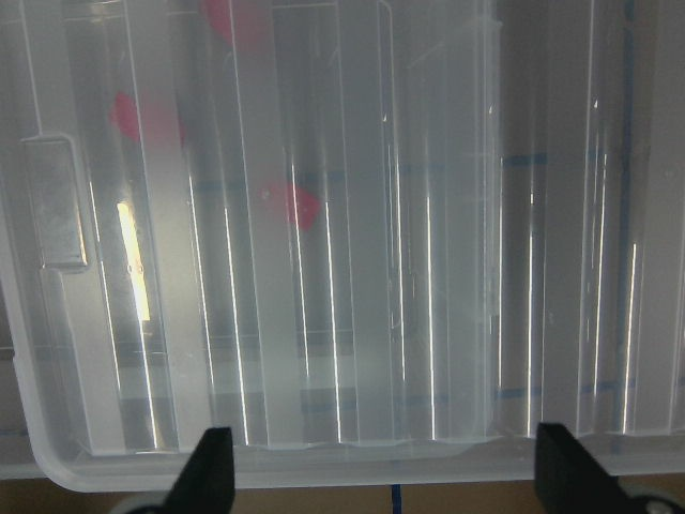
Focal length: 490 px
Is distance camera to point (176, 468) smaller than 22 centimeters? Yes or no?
No

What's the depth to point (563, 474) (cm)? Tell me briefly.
Somewhere near 12.7 centimeters.

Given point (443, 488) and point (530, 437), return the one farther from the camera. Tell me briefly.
It would be point (443, 488).

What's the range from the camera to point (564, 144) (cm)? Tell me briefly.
I'd estimate 47.3 centimeters.

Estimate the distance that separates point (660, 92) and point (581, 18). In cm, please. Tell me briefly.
Roughly 10.4 centimeters.

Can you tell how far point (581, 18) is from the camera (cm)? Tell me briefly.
It's roughly 45.2 centimeters from the lens.

